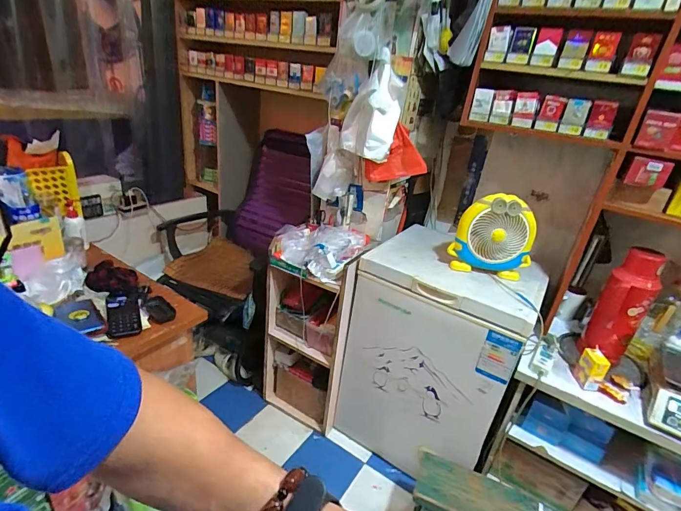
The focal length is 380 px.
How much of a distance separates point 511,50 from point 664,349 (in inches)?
40.45

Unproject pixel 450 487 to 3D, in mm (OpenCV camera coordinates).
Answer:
(333, 705, 1152)

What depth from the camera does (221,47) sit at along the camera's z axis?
186.6cm

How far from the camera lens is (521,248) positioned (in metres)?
1.20

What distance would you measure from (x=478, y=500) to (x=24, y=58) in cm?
202.6

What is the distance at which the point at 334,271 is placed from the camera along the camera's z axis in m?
1.31

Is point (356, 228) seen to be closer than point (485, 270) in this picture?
No

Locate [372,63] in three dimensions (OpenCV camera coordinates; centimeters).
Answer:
(10.1, -59.8, 118.4)

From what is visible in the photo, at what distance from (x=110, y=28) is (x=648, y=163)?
2.35 m

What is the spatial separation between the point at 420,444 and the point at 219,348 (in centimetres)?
105.7

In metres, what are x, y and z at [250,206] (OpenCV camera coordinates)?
(-0.469, -0.254, 1.987)

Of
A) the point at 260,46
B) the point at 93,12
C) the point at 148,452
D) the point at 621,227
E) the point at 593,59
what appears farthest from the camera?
the point at 93,12

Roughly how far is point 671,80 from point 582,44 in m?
0.24

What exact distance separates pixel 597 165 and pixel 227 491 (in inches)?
55.20

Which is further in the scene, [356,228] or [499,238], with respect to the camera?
[356,228]

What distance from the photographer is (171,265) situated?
1.85 metres

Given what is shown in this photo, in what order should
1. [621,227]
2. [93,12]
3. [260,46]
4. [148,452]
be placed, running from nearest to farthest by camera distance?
[148,452] < [621,227] < [260,46] < [93,12]

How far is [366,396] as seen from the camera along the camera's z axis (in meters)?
1.43

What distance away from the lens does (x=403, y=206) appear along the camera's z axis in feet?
4.91

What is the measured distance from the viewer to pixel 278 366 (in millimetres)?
1620

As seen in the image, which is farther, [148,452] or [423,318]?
[423,318]

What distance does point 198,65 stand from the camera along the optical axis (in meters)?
1.79

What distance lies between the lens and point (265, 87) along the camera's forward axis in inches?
64.70
